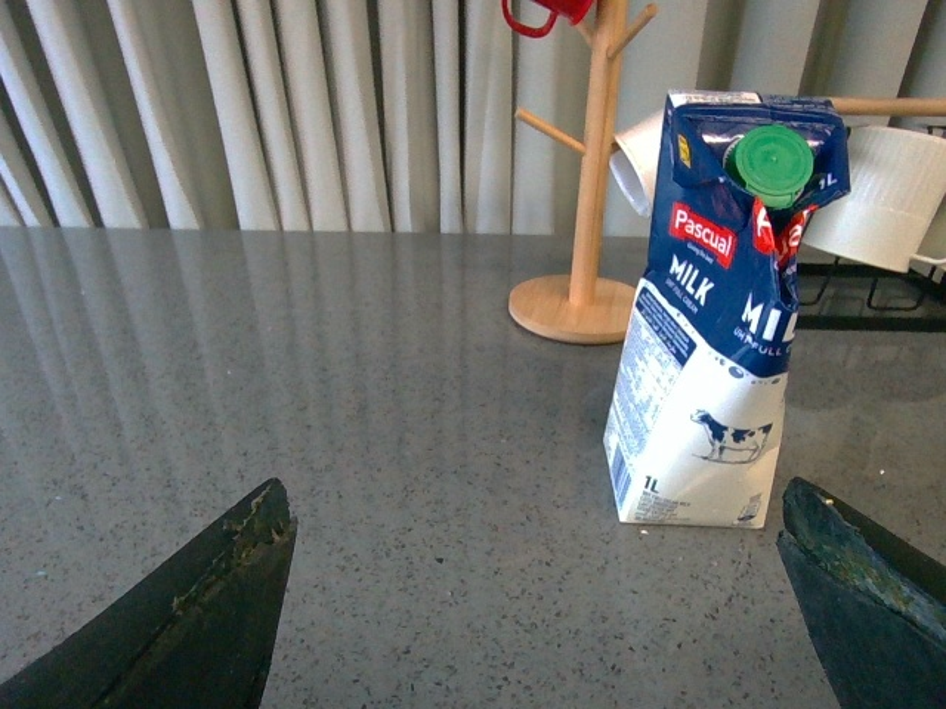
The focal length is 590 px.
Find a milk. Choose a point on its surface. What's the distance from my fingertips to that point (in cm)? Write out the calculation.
Where the fingertips would meet: pixel (524, 487), depth ≈ 10.2 cm
Milk: pixel (720, 303), depth ≈ 24.0 cm
Forward = object depth - fingertip depth = 24.0 - 10.2 = 13.8 cm
Right of the fingertips ≈ 9.2 cm
Down from the fingertips ≈ -4.6 cm
Straight-line distance = √(forward² + right² + down²) = √(13.8² + 9.2² + (-4.6)²) = 17.2 cm
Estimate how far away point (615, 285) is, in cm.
55.3
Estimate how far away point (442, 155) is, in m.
0.678
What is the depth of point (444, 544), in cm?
29.1
